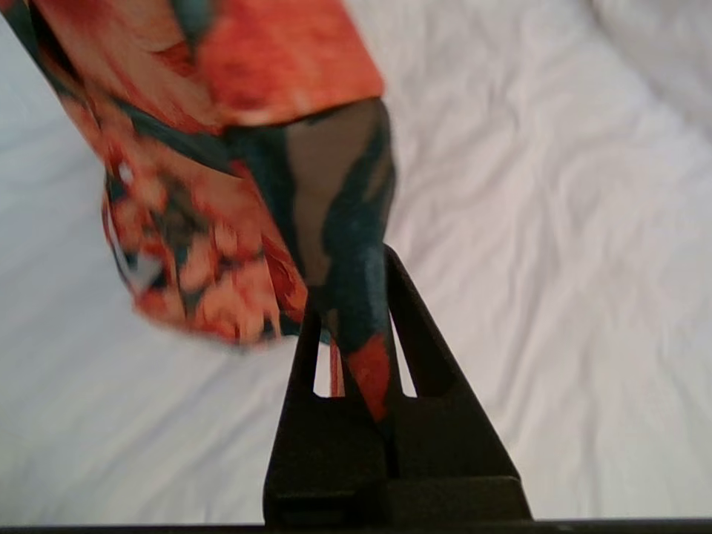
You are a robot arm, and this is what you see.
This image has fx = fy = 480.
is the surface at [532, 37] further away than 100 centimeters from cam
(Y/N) N
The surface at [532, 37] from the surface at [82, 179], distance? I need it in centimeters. 66.0 centimeters
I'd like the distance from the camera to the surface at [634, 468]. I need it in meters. 0.618 meters
